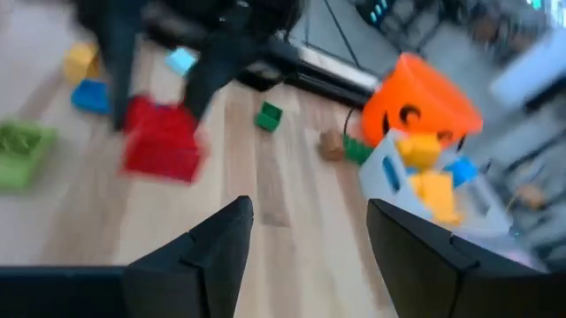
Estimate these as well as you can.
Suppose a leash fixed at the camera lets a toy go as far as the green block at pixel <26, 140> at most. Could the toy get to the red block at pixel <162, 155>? yes
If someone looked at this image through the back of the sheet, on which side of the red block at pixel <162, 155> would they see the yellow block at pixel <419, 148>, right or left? left
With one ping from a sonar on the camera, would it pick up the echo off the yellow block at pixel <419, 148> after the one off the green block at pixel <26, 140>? yes
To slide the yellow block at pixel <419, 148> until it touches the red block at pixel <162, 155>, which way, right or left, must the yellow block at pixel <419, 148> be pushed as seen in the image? left
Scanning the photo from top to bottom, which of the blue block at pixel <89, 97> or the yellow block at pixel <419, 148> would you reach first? the blue block
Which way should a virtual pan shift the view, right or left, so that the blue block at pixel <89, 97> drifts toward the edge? right
